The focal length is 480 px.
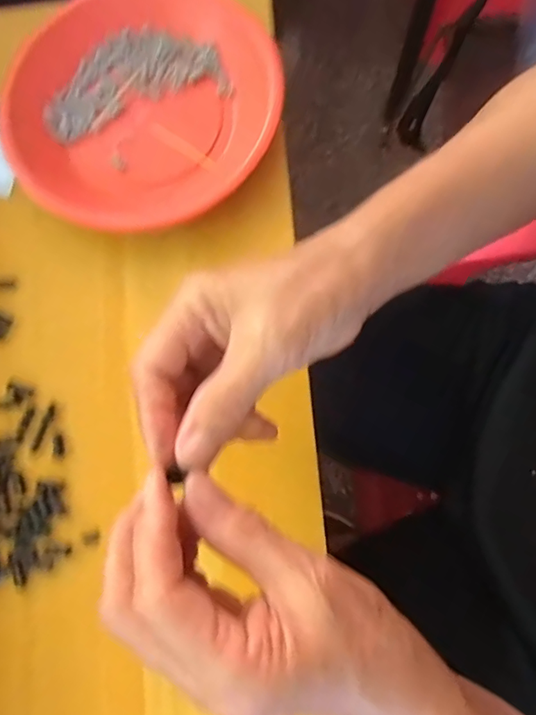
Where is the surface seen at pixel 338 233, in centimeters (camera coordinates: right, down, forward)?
(3.4, -6.1, 23.7)

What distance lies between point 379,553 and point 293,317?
337 millimetres

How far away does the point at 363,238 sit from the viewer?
238 millimetres

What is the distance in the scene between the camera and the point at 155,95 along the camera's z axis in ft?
1.161

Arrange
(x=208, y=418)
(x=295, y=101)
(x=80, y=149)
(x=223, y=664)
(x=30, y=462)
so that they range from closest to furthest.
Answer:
(x=223, y=664)
(x=208, y=418)
(x=30, y=462)
(x=80, y=149)
(x=295, y=101)

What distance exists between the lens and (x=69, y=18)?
1.124 feet

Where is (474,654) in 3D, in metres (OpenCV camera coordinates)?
(0.172, 0.248, 0.411)

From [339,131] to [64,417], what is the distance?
832 millimetres

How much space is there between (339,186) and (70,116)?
639mm

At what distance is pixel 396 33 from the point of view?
1022 millimetres

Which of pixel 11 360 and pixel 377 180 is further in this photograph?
pixel 377 180

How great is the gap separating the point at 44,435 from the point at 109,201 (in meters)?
0.166

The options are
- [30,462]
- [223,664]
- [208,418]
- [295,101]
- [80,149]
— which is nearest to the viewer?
[223,664]

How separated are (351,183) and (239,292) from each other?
0.779 meters

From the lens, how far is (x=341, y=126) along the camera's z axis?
0.935 meters

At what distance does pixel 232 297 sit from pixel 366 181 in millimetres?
800

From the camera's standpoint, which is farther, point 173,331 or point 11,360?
point 11,360

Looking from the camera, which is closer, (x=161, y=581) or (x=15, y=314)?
(x=161, y=581)

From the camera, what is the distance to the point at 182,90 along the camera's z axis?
35.5 centimetres

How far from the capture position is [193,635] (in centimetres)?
16.9

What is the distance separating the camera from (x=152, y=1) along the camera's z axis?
354mm

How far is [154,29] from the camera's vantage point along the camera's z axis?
359 millimetres

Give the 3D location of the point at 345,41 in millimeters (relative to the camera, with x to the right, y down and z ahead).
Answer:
(173, -708, 1069)
